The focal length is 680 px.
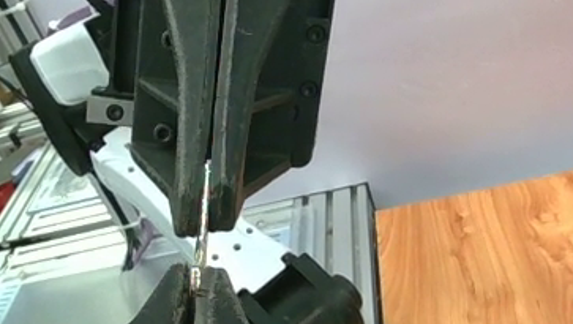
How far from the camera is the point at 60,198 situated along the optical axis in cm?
104.0

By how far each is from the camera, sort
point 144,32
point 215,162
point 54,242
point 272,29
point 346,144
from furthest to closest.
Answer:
point 54,242, point 346,144, point 144,32, point 272,29, point 215,162

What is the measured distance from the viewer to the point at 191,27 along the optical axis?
176 mm

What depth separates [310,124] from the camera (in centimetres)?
22.7

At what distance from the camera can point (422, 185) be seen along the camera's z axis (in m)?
0.816

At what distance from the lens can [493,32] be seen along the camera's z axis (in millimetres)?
712

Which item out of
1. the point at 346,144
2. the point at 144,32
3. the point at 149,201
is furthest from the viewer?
the point at 346,144

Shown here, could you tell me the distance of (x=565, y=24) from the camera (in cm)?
70.1

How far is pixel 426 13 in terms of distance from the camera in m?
0.705

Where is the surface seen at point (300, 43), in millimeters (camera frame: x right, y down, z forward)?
(4, -37, 220)

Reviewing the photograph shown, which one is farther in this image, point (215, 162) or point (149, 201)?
point (149, 201)

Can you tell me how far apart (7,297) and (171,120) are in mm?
748

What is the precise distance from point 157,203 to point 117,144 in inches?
2.58

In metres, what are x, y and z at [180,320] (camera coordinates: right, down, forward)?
(-0.017, 0.025, 0.105)

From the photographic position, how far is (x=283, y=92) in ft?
0.714

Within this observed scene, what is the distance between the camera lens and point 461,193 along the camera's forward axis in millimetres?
816

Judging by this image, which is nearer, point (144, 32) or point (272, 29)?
point (272, 29)

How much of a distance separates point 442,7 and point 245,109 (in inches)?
22.65

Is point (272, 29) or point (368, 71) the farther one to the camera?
point (368, 71)

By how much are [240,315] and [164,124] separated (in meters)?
0.111

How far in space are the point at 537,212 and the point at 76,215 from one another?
0.627 metres

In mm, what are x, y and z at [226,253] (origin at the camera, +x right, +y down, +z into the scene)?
(-46, 70, 510)

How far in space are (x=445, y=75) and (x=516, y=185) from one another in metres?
0.140
